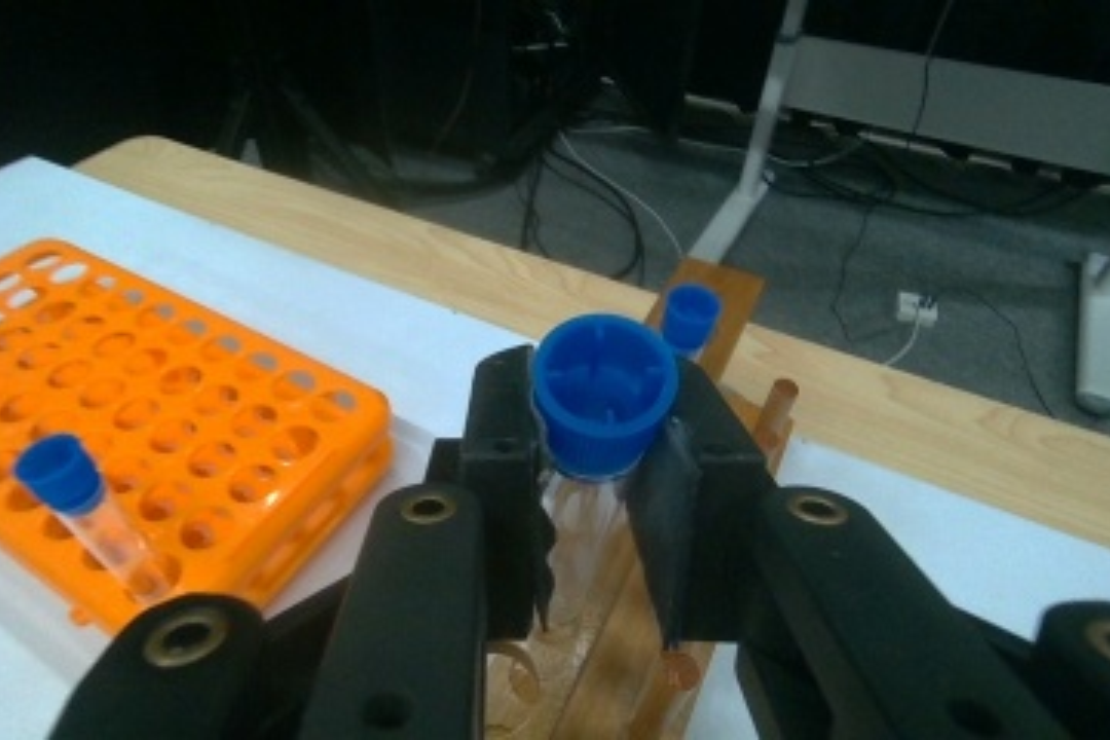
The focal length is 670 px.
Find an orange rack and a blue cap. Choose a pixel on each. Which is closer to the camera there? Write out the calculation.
Orange rack: at (232, 436), depth ~ 26.4 cm
Blue cap: at (602, 365), depth ~ 9.4 cm
Depths: 9.4 < 26.4
Closer: blue cap
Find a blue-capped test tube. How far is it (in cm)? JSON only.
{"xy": [57, 470], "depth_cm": 17.0}
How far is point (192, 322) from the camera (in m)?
0.315
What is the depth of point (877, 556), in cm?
6.2
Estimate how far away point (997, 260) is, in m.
1.499
